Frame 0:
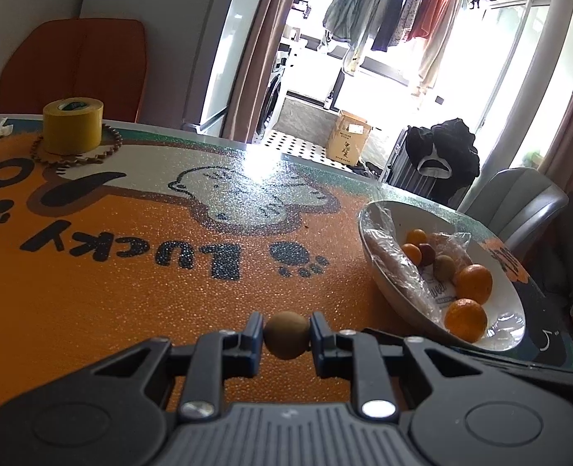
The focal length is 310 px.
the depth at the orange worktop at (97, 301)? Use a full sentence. The range from the camera to the orange worktop at (97, 301) is 165 mm.
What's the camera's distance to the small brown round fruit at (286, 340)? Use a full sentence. The distance from the camera to the small brown round fruit at (286, 340) is 124 mm.
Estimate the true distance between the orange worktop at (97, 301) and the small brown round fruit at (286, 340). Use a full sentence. The distance of the orange worktop at (97, 301) from the small brown round fruit at (286, 340) is about 126 mm.
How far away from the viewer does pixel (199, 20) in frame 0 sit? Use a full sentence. From the lens, pixel (199, 20) in frame 0 is about 682 mm away.
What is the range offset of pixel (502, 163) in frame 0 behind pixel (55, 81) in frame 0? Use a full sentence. Along the optical axis, pixel (502, 163) in frame 0 is offset behind pixel (55, 81) in frame 0 by 752 mm.
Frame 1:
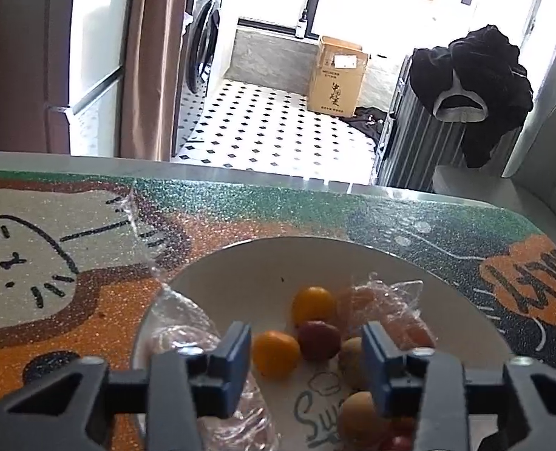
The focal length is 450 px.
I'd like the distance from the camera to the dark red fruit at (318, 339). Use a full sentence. Seen from the camera, the dark red fruit at (318, 339) lies at a depth of 234 mm.
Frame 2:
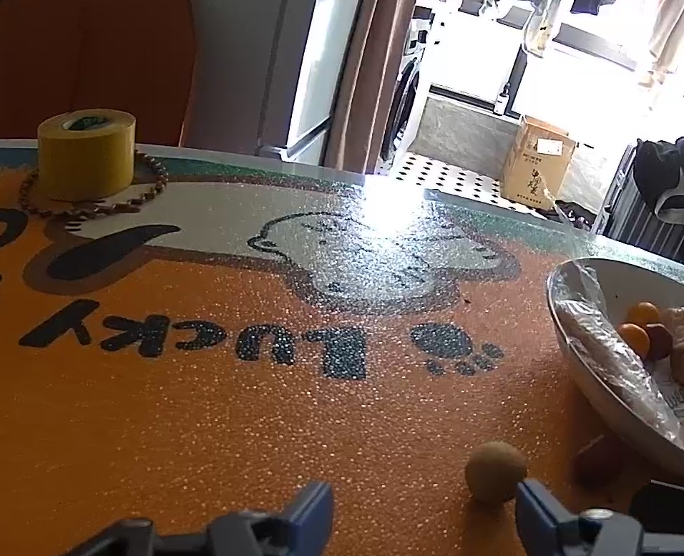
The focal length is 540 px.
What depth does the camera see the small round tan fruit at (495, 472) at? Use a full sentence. The camera is separated from the small round tan fruit at (495, 472) by 190 mm.
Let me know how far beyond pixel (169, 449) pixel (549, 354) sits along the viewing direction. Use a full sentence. Pixel (549, 354) is farther from the camera than pixel (169, 449) by 101 mm.
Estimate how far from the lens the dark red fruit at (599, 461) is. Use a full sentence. From the viewpoint of this photo, the dark red fruit at (599, 461) is 203 mm away.
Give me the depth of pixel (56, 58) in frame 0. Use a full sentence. Pixel (56, 58) in frame 0 lies at roughly 576 mm from the camera.
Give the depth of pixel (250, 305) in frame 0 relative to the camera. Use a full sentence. By my estimate, pixel (250, 305) in frame 0 is 205 mm from the camera.
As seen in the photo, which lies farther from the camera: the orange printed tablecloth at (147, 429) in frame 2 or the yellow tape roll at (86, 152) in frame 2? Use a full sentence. Of the orange printed tablecloth at (147, 429) in frame 2 and the yellow tape roll at (86, 152) in frame 2, the one farther from the camera is the yellow tape roll.
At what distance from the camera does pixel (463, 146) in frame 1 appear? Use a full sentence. The estimated depth of pixel (463, 146) in frame 1 from the camera is 1416 mm.
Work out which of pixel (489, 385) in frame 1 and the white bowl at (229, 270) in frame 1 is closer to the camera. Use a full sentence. From the camera's viewpoint, the closer of pixel (489, 385) in frame 1 and the white bowl at (229, 270) in frame 1 is pixel (489, 385) in frame 1.
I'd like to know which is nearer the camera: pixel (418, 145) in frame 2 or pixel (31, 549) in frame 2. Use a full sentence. Depth-wise, of pixel (418, 145) in frame 2 and pixel (31, 549) in frame 2, the nearer is pixel (31, 549) in frame 2.
